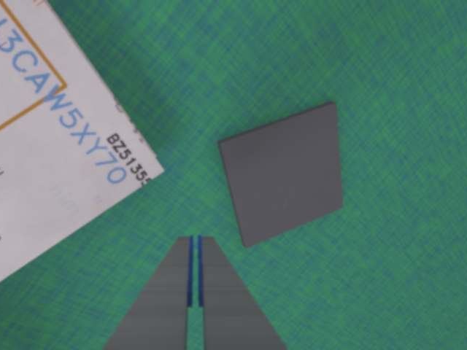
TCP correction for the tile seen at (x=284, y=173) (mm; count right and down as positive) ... [51, -14]
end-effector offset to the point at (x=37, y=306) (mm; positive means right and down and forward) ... [-87, 53, 24]
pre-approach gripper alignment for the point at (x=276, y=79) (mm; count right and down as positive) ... [43, -65]
